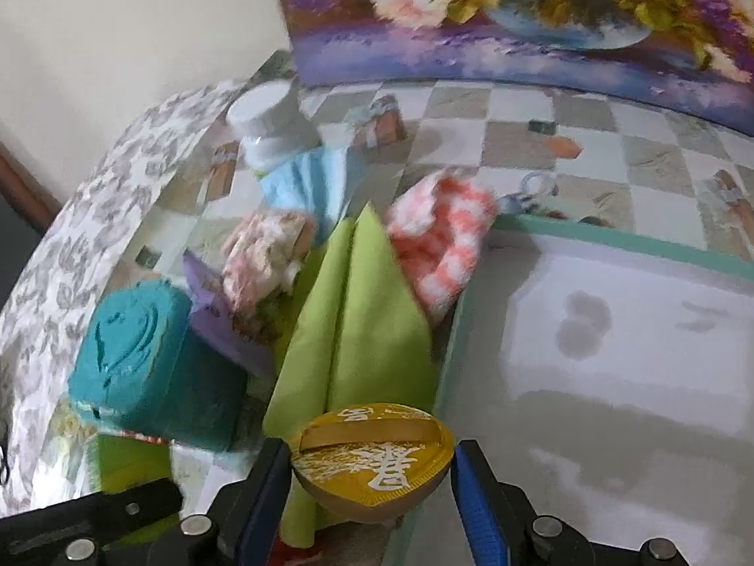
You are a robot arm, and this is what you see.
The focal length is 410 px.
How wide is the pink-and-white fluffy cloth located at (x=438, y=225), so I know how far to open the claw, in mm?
About 56 millimetres across.

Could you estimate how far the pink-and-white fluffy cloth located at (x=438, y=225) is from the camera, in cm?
The pink-and-white fluffy cloth located at (x=438, y=225) sits about 21.2 centimetres away.

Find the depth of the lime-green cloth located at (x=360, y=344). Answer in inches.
About 7.7 inches from the camera.

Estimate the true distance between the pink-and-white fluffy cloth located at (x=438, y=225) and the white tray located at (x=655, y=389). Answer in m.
approx 0.155 metres

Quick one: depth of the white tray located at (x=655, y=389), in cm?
The depth is 18.5 centimetres.

